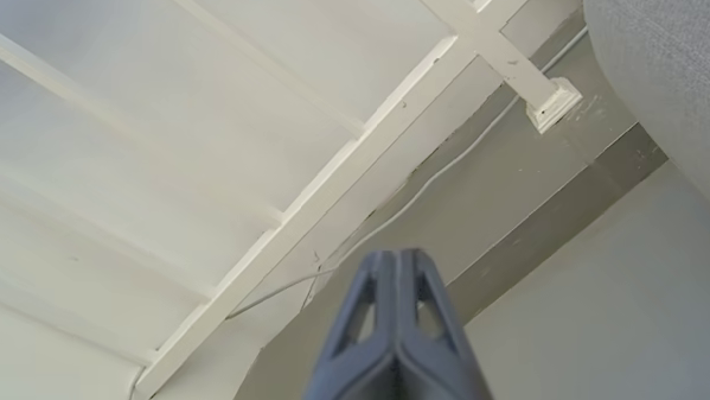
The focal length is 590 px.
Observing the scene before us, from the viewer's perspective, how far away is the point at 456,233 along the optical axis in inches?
32.78

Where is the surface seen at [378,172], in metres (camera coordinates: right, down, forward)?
(0.048, -0.050, 1.089)

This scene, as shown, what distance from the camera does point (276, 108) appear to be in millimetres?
1043

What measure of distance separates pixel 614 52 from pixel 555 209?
0.338 m

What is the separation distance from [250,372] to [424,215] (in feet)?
1.648

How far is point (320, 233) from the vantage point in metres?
1.149

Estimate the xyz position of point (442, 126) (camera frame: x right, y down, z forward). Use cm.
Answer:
(16.0, -13.0, 103.6)

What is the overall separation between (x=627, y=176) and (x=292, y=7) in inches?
22.63

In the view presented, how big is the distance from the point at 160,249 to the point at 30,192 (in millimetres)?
248

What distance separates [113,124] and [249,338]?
547 mm

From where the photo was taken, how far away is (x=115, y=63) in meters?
0.989

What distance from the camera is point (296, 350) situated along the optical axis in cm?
106.0

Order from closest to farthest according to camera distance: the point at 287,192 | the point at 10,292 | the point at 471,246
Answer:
the point at 471,246 < the point at 10,292 < the point at 287,192

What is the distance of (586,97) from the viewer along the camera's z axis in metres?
0.762

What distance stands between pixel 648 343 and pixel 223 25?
0.609 meters

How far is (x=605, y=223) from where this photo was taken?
2.332 feet

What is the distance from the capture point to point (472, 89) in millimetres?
991

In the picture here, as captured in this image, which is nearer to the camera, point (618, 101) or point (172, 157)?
point (618, 101)

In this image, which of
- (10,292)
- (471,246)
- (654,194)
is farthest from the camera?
(10,292)

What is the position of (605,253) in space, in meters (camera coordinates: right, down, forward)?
(0.303, 0.065, 0.686)

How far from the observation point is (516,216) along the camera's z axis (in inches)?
29.29

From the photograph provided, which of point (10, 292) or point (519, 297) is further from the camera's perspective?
point (10, 292)

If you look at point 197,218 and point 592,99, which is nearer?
point 592,99
